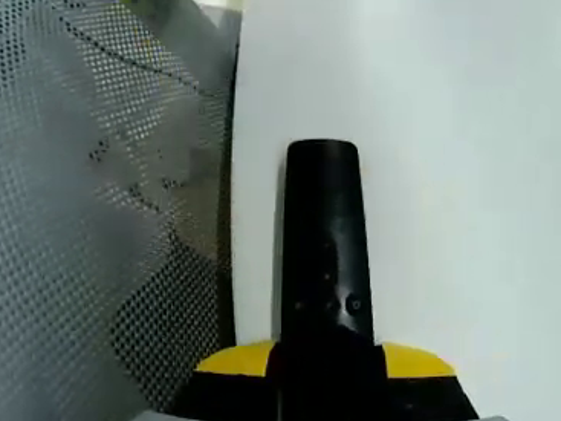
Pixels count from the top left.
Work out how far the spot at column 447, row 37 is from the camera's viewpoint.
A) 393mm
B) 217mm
B)
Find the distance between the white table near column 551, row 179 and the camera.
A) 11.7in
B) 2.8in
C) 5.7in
C)
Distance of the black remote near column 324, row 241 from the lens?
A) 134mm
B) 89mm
A)
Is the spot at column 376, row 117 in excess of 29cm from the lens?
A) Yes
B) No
B)
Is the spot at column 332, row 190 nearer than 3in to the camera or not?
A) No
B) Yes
A)
